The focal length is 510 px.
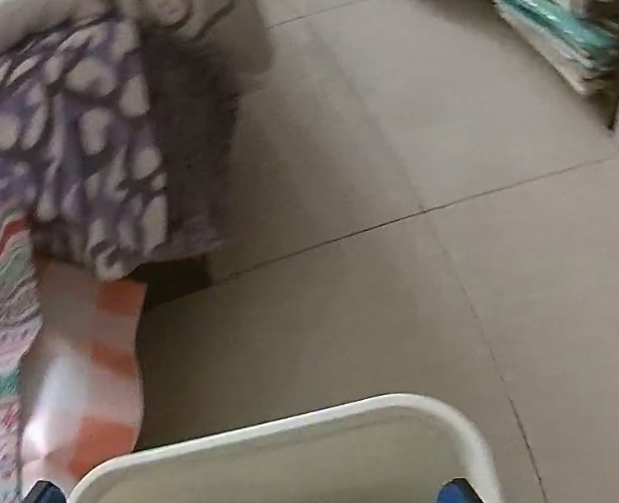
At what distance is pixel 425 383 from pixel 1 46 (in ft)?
1.739

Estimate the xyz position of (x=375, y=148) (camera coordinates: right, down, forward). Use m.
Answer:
(0.094, -0.147, 0.708)

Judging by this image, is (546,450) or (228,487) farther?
(546,450)

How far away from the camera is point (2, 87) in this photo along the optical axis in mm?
365

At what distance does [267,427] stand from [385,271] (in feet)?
1.238

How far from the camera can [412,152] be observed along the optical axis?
2.263 ft

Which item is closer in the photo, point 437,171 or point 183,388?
point 183,388

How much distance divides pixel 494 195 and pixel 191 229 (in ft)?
1.258

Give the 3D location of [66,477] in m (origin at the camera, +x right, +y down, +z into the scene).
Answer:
(-0.141, 0.127, 0.249)

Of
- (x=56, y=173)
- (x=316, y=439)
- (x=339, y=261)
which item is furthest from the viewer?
(x=339, y=261)

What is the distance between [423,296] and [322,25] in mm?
645

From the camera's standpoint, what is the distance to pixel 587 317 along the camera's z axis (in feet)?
1.645

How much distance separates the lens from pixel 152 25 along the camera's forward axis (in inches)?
16.33

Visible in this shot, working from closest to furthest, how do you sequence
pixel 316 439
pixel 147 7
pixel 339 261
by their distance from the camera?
pixel 316 439, pixel 147 7, pixel 339 261

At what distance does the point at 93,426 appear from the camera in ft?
0.935

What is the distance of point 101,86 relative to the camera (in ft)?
1.242

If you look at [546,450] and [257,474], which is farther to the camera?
[546,450]

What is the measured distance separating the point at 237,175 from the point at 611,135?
55.7 cm

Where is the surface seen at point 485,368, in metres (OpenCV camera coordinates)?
(0.184, 0.113, 0.494)

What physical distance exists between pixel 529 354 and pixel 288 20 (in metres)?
0.816

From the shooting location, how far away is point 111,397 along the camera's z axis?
1.043 ft

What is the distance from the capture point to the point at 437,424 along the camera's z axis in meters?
0.220

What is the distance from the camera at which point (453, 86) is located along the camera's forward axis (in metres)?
0.758
